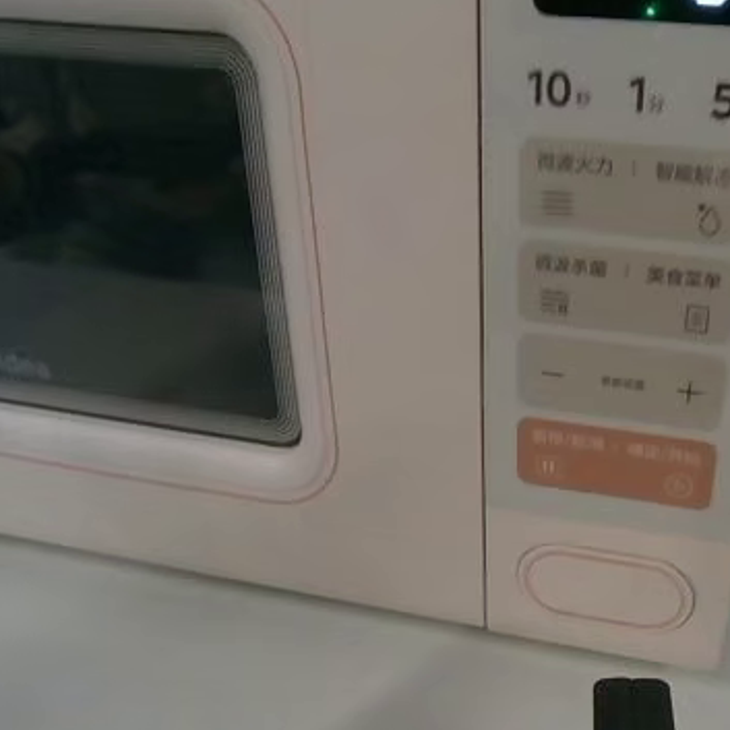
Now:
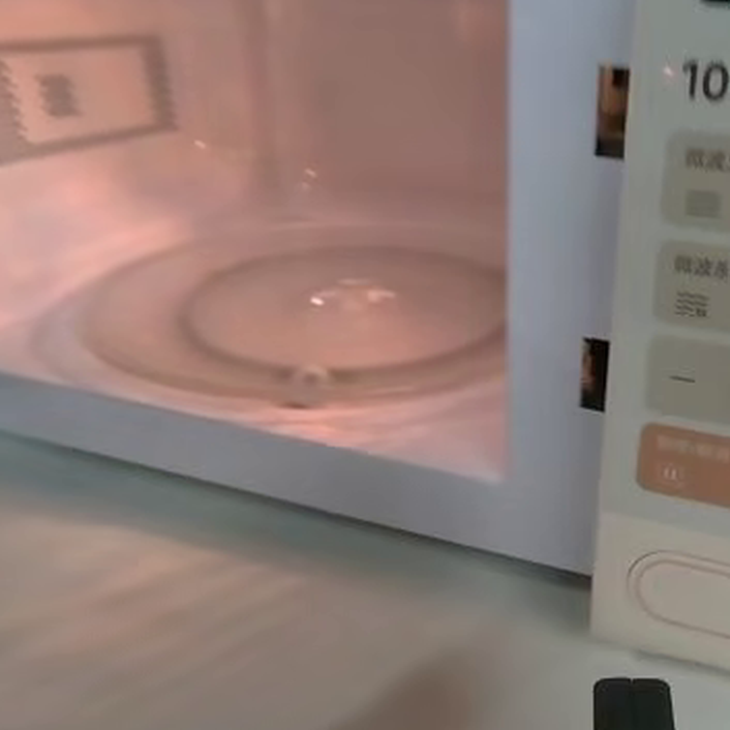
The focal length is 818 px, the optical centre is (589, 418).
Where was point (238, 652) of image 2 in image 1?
[132, 671]
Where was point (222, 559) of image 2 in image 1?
[117, 581]
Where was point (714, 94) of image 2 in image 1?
[558, 100]
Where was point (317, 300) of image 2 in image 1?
hidden
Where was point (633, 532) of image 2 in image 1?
[519, 526]
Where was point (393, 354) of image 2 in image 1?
hidden
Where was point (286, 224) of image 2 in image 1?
hidden
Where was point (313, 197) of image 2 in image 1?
hidden
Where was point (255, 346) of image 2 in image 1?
hidden
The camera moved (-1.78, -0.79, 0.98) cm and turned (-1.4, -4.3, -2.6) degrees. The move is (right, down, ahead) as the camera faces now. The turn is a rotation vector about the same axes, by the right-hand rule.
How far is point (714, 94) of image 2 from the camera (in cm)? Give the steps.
Match in image 1: (558, 100)
Lens distortion: small
Corrected for the turn = (558, 100) rotated by (1.4, 4.3, 2.6) degrees = (634, 77)
Parallax in x = 634 - 714 = -80 px
Pixels from centre = 634 - 589 = 45 px
Depth = (focal length * move right - pixels from centre * move ahead) / parallax = (818 * (-1.78) - 45 * 0.98) / (-80) = (-1456.04 - 44.1) / (-80) = -1500.14 / (-80) = 18.8 cm
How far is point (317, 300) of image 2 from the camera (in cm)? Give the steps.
Match in image 1: hidden, so can't triangulate
Estimated depth ≈ 43.1 cm
